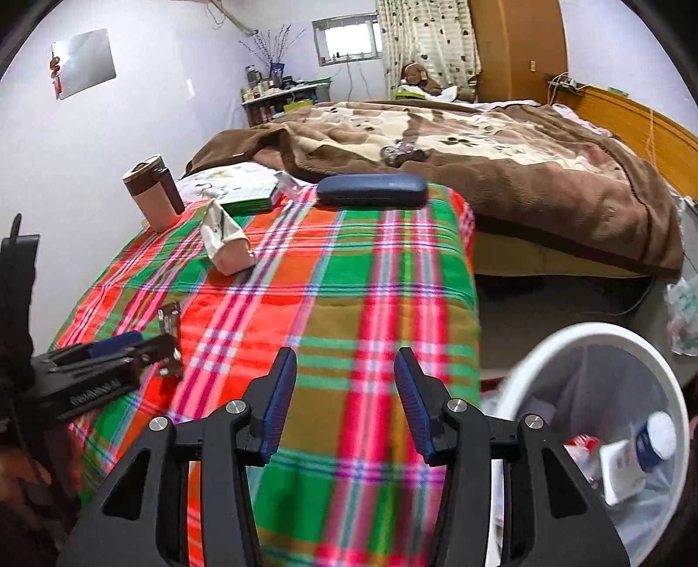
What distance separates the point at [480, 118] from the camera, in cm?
About 101.4 cm
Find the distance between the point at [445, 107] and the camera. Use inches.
About 50.3 in
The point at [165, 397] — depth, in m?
About 0.172 m
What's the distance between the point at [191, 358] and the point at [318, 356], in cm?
About 11.2 cm
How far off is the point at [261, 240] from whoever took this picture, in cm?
About 30.9 cm
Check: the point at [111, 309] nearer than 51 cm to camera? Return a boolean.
True
